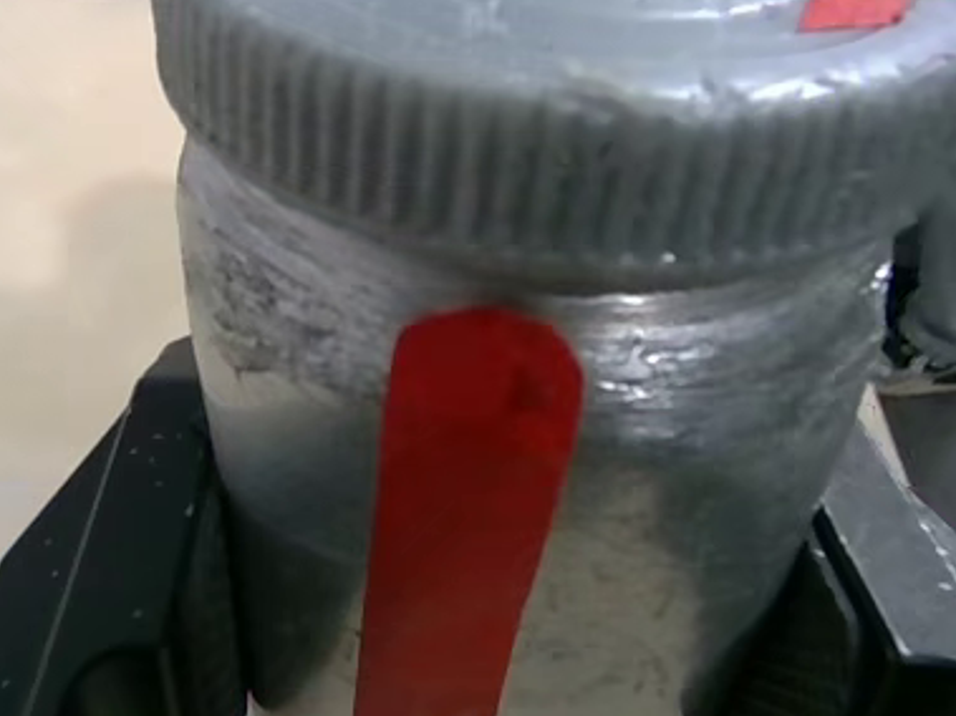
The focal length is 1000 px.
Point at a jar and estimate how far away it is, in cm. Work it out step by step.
Pixel: (467, 613)
Edges: (195, 354), (874, 354)
Span in the image = 874 - 195 = 679 px
Physical span ≈ 4.1 cm
Distance = focal length × physical span / span in the image = 1000 × 4.1 / 679 = 6.0 cm
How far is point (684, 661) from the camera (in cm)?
6.4
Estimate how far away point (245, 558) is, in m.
0.07
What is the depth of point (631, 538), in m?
0.06
